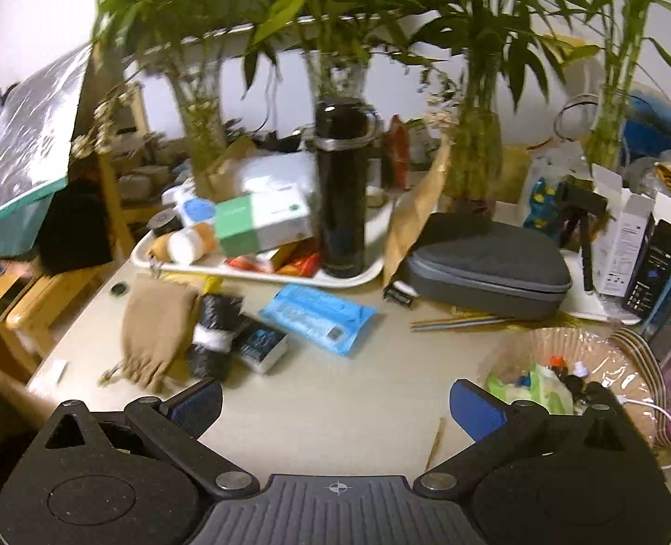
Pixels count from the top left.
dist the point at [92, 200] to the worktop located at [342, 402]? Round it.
Approx. 29 inches.
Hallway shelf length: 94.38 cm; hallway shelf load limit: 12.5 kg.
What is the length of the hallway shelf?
The hallway shelf is 94.38 cm long.
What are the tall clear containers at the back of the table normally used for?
Holding plants in water
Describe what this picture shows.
A robot gripper faces a cluttered pale table holding a white tray of items, a blue packet, a beige glove and a dark grey case, with leafy green plants standing behind them.
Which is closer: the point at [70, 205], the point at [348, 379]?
The point at [348, 379].
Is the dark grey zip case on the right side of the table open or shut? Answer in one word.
Shut
